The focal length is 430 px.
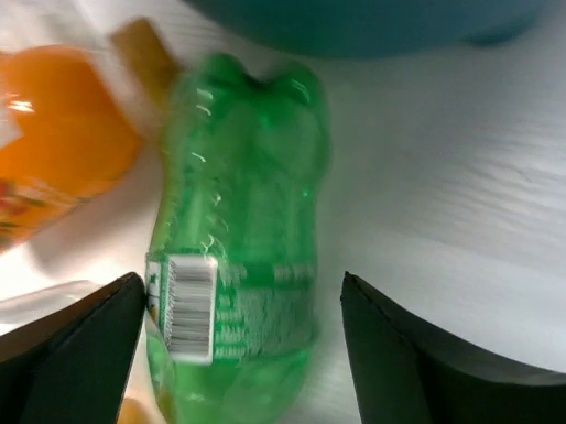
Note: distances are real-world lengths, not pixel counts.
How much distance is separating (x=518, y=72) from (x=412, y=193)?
5.5cm

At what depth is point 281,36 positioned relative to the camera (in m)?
0.150

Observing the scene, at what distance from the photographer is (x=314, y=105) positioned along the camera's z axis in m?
0.148

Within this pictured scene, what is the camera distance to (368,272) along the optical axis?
0.545ft

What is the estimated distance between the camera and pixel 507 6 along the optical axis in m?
0.141

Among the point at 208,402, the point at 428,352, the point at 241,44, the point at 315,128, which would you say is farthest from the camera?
the point at 241,44

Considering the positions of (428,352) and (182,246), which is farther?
(182,246)

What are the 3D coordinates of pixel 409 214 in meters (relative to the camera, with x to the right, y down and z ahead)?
(0.047, 0.001, 0.164)

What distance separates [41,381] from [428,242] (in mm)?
132

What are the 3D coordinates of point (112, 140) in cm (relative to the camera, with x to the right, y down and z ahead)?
(-6.6, -2.8, 16.6)

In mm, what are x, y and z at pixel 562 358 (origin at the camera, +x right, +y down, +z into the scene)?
(95, 50, 147)

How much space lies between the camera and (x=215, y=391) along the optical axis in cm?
12.2

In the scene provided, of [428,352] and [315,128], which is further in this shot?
[315,128]

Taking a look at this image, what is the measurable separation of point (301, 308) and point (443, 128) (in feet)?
0.283

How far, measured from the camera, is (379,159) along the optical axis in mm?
169

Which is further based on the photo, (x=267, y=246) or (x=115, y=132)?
(x=115, y=132)

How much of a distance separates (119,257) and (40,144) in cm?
6.4

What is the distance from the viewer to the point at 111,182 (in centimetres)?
17.9

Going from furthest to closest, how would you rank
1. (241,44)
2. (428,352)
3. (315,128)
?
(241,44)
(315,128)
(428,352)

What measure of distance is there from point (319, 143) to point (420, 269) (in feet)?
0.197

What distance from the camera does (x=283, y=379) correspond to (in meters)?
0.133

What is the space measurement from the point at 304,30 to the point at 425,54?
0.172 feet

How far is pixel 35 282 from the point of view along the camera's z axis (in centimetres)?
20.8
